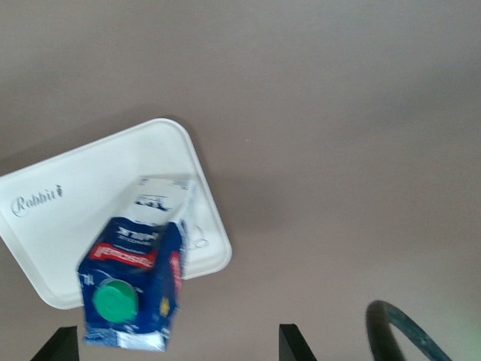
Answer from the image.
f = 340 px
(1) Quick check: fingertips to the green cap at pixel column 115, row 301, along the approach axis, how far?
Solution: Approx. 8.0cm.
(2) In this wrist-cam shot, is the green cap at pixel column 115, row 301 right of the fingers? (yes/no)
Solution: No
